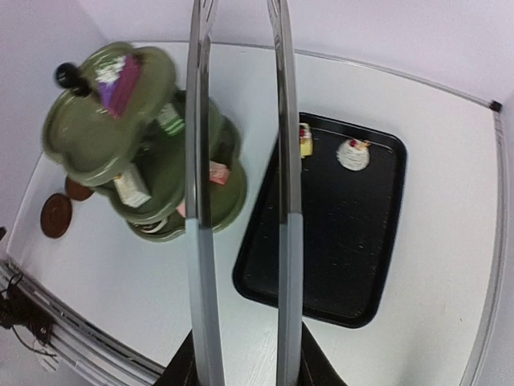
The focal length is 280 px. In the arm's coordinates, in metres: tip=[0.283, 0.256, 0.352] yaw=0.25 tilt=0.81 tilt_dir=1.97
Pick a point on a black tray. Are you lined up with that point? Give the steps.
Black tray: pixel (350, 207)
Spot straight below the gripper: (285, 297)
Offset right in the image ≈ 0.119 m
Offset up in the image ≈ 0.144 m
Image right, in the arm's axes = (cos(yaw), sin(yaw)) = (cos(0.25), sin(0.25)) = (0.969, 0.247)
Image up, in the arm's axes = (-sin(yaw), cos(yaw)) = (-0.247, 0.969)
Move = offset right · image right + offset up · image up = 0.119 · (0.969, 0.247) + 0.144 · (-0.247, 0.969) = (0.080, 0.169) m
Target = tip + move = (0.283, 0.256) + (0.080, 0.169) = (0.363, 0.425) m
Distance to move = √(0.080² + 0.169²) = 0.187 m
Lined up (within 0.02 m)? 0.187 ≥ 0.02, so no
